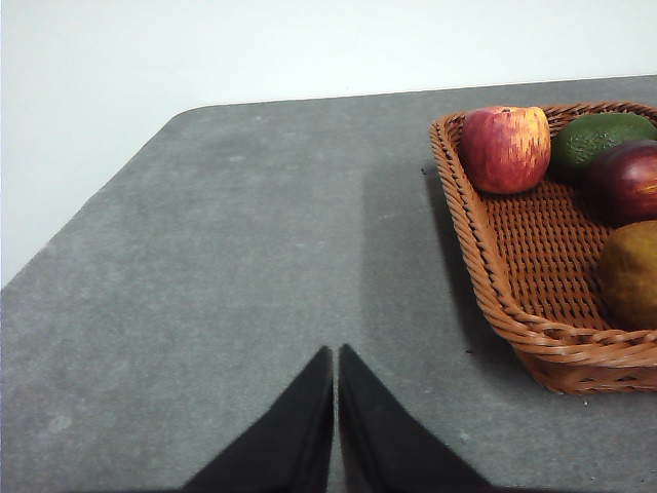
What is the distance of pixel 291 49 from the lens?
0.67 m

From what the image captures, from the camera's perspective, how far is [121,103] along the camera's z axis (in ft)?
2.34

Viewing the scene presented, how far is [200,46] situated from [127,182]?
0.27 metres

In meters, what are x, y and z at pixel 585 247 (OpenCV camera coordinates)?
(0.174, 0.000, 0.327)

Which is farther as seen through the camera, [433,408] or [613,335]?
[433,408]

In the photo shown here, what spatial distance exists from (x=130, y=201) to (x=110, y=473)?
0.984 ft

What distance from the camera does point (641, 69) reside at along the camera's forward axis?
0.68m

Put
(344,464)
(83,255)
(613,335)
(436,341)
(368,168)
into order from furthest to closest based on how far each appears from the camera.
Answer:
(368,168) > (83,255) > (436,341) > (344,464) > (613,335)

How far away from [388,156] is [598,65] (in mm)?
395

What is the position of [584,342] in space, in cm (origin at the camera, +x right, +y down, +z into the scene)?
(10.3, 4.0, 19.5)

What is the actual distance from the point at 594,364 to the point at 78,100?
767 mm

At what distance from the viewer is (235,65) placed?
0.68m

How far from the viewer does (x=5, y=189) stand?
0.79 metres

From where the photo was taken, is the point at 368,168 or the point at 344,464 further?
the point at 368,168

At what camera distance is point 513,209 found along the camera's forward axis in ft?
1.23

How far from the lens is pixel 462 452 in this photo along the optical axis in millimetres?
220

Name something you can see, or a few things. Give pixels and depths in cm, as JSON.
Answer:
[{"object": "green fruit", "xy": [601, 135], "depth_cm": 36.6}, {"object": "red-yellow streaked apple", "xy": [506, 148], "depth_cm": 35.6}, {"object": "wicker basket", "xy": [535, 317], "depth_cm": 20.3}, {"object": "brownish-orange fruit", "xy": [629, 271], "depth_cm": 24.7}, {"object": "dark red fruit", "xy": [629, 179], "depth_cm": 31.5}]

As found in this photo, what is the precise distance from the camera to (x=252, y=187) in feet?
1.55
